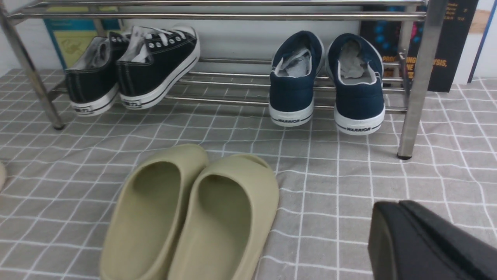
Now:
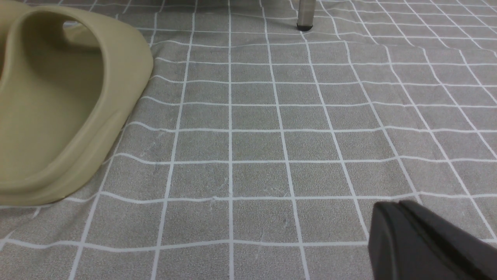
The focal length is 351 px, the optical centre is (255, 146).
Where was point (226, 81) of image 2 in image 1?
[335, 215]
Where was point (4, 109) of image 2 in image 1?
[187, 244]
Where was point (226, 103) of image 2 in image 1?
[335, 239]
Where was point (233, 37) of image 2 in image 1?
[340, 166]
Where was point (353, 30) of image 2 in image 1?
[450, 161]
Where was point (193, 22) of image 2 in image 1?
[308, 149]
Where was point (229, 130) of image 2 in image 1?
[337, 269]
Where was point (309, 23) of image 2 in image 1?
[409, 154]
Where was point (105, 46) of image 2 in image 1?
[253, 203]
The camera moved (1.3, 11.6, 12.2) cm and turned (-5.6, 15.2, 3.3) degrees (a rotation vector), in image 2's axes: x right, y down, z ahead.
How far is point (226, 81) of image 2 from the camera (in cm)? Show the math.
In image 1: (335, 215)
Lens distortion: small
With the camera's turn undone = (335, 215) rotated by (5.6, -15.2, -3.3) degrees = (243, 177)
Parallax in y = 177 − 81 = 96 px
Pixels from centre = 177 − 146 = 31 px
Depth = (focal length × move down − pixels from centre × move ahead) ÷ parallax = (351 × 11.6 − 31 × 12.2) ÷ 96 = (4071.6 − 378.2) ÷ 96 = 3693.4 ÷ 96 = 38.5 cm
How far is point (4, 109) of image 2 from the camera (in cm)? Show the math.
In image 1: (187, 244)
Lens distortion: small
With the camera's turn undone = (187, 244) rotated by (5.6, -15.2, -3.3) degrees = (91, 222)
Parallax in y = 222 − 109 = 113 px
Pixels from centre = 222 − 146 = 76 px
Depth = (focal length × move down − pixels from centre × move ahead) ÷ parallax = (351 × 11.6 − 76 × 12.2) ÷ 113 = (4071.6 − 927.2) ÷ 113 = 3144.4 ÷ 113 = 27.8 cm
